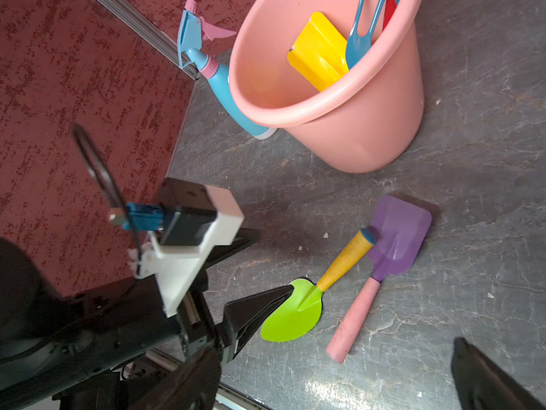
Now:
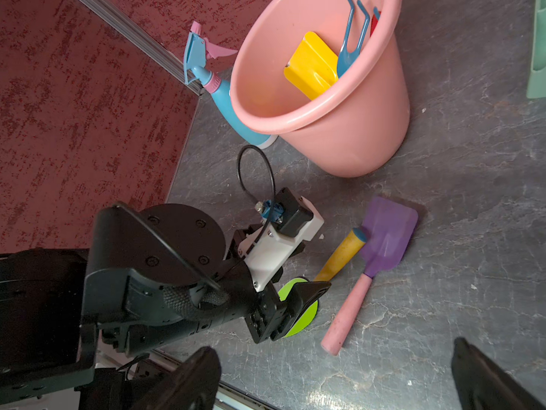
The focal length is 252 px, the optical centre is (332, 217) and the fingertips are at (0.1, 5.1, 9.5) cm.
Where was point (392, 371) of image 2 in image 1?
[401, 381]
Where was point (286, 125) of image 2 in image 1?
[291, 119]
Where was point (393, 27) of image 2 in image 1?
[413, 14]
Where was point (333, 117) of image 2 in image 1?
[342, 111]
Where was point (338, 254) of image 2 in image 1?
[344, 255]
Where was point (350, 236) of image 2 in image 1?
[357, 236]
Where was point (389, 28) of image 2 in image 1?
[409, 16]
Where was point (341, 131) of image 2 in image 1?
[349, 125]
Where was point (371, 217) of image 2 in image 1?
[380, 216]
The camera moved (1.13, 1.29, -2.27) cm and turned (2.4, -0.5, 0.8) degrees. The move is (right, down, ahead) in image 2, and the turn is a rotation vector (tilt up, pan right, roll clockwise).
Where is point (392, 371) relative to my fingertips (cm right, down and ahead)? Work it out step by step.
Same point in image 1: (401, 381)
Lens distortion: small
Without the rotation = (401, 381) rotated by (-2.4, 0.5, -0.8) degrees = (408, 396)
Parallax in y = 396 - 371 = 25 px
Pixels from centre = 396 - 217 = 179 px
Depth = (focal length * move down - pixels from centre * move ahead) / parallax = (252 * 1.29 - 179 * (-2.27)) / 25 = (325.08 - (-406.33)) / 25 = 731.41 / 25 = 29.3 cm
Right of the camera: about 7.0 cm
Down from the camera: about 16.7 cm
Offset = (right, down, depth) - fingertips = (7.0, 16.7, 29.3) - (0.1, 5.1, 9.5) = (6.9, 11.6, 19.8) cm
Would the fingertips close on that exact spot? no
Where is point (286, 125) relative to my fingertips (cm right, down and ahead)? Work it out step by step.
Same point in image 1: (291, 119)
Lens distortion: small
Without the rotation = (291, 119) rotated by (-2.4, 0.5, -0.8) degrees = (293, 132)
Parallax in x = 293 - 286 = 7 px, too small to triangulate
Depth: about 24.7 cm
Right of the camera: about -4.5 cm
Down from the camera: about -8.4 cm
Offset = (right, down, depth) - fingertips = (-4.5, -8.4, 24.7) - (0.1, 5.1, 9.5) = (-4.6, -13.5, 15.2) cm
Would the fingertips close on that exact spot? no
